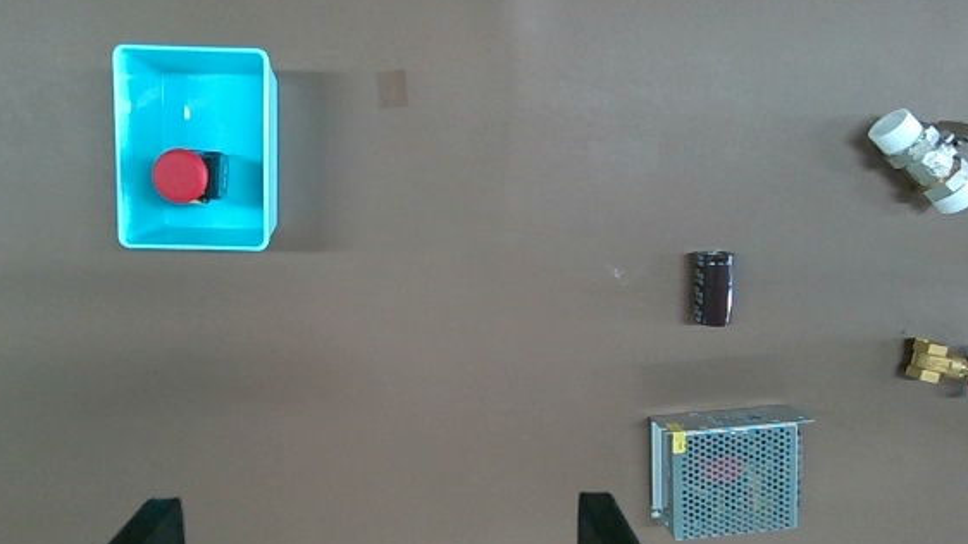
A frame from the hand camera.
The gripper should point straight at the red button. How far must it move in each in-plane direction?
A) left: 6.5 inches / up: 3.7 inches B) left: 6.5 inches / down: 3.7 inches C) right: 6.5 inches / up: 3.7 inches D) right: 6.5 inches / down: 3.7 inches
A
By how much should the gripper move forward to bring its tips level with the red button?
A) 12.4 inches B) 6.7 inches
A
